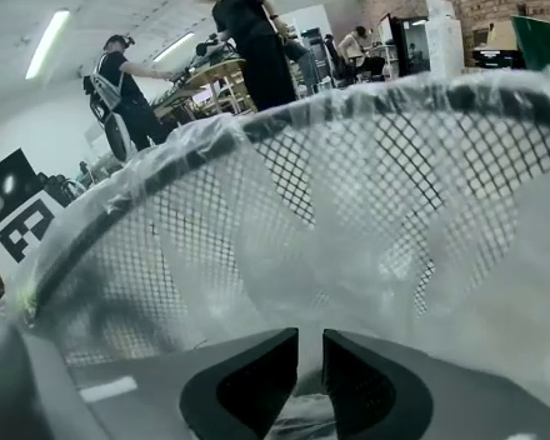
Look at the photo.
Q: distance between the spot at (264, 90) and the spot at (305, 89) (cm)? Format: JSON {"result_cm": 272}
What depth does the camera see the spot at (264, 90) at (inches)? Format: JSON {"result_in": 69}
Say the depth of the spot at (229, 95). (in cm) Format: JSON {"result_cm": 449}
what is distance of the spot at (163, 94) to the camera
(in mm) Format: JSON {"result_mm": 1725}
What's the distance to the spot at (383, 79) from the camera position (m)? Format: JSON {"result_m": 2.53}
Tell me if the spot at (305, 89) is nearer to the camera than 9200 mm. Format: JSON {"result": true}
